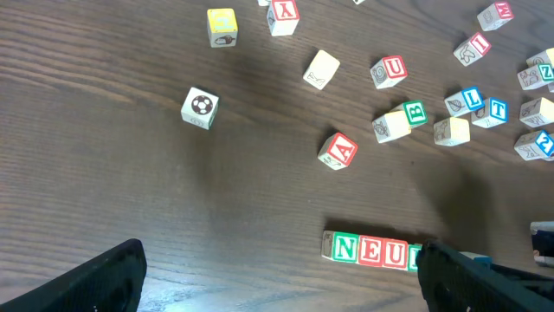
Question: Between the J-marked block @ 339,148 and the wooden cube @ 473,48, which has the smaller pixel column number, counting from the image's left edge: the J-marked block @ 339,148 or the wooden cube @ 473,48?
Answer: the J-marked block

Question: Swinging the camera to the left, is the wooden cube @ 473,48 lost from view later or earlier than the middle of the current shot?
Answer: earlier

